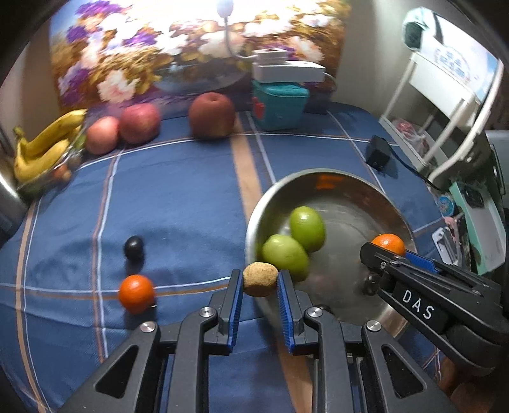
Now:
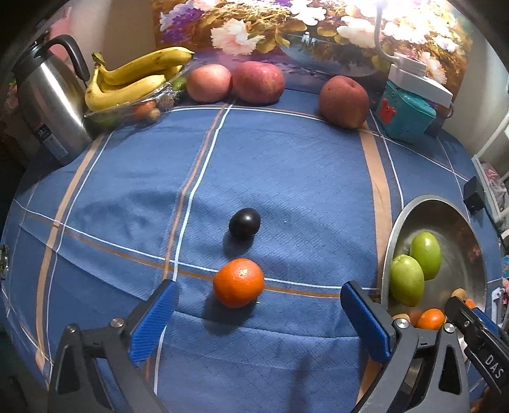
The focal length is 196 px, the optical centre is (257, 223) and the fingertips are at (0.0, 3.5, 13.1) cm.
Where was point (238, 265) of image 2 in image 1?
[128, 280]
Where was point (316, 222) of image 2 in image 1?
[188, 231]
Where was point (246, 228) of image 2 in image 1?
[133, 252]
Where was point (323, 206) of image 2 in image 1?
[194, 216]
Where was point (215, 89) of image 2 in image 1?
[106, 141]
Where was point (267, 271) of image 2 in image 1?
[158, 281]
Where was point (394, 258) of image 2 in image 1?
[266, 241]
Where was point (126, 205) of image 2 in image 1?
[60, 258]
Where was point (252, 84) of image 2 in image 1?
[131, 128]
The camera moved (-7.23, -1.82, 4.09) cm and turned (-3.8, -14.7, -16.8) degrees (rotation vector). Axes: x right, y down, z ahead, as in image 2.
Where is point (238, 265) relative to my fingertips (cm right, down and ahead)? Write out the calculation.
In image 1: (128, 280)
Lens distortion: too large to triangulate
Depth: about 13.2 cm
Right of the camera = (x - centre x) * depth / focal length = (238 - 257) * 13.2 / 196 = -1.3 cm
Down from the camera = (y - centre y) * depth / focal length = (265 - 223) * 13.2 / 196 = 2.8 cm
Offset = (right, down, depth) - fingertips = (-1.3, 2.8, 13.2) - (0.0, 3.5, 13.1) = (-1.3, -0.7, 0.1) cm
Is that point where the fingertips would close? yes
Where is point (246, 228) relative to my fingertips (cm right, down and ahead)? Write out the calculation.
In image 1: (133, 252)
Lens distortion: too large to triangulate
Depth: about 15.4 cm
Right of the camera = (x - centre x) * depth / focal length = (246 - 257) * 15.4 / 196 = -0.9 cm
Down from the camera = (y - centre y) * depth / focal length = (228 - 223) * 15.4 / 196 = 0.4 cm
Offset = (right, down, depth) - fingertips = (-0.9, 0.4, 15.4) - (0.0, 3.5, 13.1) = (-0.9, -3.1, 2.3) cm
Is that point where the fingertips would close? no
